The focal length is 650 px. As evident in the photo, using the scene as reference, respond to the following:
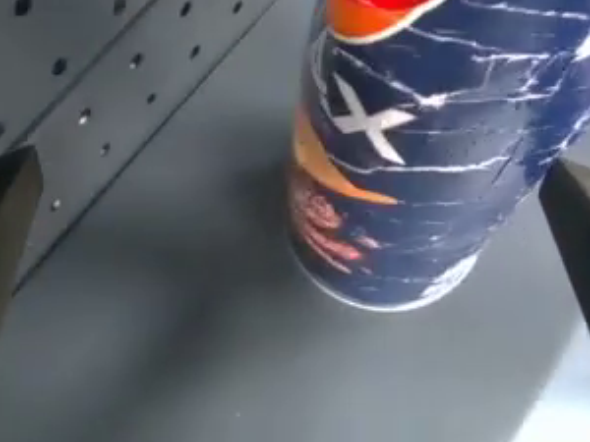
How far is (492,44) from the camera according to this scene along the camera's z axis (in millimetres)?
94

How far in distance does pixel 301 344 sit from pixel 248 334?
17mm

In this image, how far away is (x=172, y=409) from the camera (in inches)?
7.92

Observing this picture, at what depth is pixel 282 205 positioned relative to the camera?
228mm

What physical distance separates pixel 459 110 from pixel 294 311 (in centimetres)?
11.9

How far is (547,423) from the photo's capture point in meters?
0.203

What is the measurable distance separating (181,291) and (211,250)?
1.7 cm

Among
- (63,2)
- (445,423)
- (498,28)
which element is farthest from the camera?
(445,423)

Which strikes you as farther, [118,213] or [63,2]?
[118,213]

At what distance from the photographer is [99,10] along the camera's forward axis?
172 millimetres

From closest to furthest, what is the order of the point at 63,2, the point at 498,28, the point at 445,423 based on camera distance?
the point at 498,28
the point at 63,2
the point at 445,423

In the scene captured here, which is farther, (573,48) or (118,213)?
(118,213)

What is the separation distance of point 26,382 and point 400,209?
13.6 centimetres

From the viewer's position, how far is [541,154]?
4.95 inches

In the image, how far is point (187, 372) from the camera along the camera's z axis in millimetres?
206

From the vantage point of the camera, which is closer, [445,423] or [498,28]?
[498,28]

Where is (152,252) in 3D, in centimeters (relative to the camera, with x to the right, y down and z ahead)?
(-4.9, 1.1, 22.0)

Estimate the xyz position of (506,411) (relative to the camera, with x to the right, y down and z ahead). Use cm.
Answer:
(6.4, 5.8, 20.4)

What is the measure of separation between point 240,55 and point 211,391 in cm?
12.8

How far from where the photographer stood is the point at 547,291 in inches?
8.61

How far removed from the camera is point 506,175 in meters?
0.130

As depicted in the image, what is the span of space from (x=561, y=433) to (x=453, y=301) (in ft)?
0.161

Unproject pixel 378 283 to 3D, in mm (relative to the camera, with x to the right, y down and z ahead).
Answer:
(23, 17, 182)
